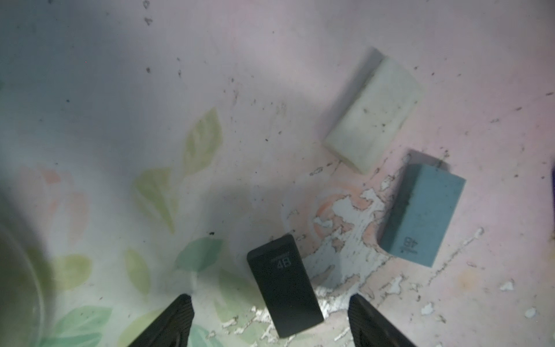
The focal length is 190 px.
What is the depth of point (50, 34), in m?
0.087
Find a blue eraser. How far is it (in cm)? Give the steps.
Position in the image: (430, 189)
Edge pixels: (404, 258), (438, 168)
Apparent size = sqrt((438 - 404)^2 + (258 - 168)^2) = 96 px
Physical size: about 4.3 cm
Distance from the camera = focal length * physical size / apparent size = 190 * 4.3 / 96 = 8.5 cm
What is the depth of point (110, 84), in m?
0.090
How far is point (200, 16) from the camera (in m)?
0.088
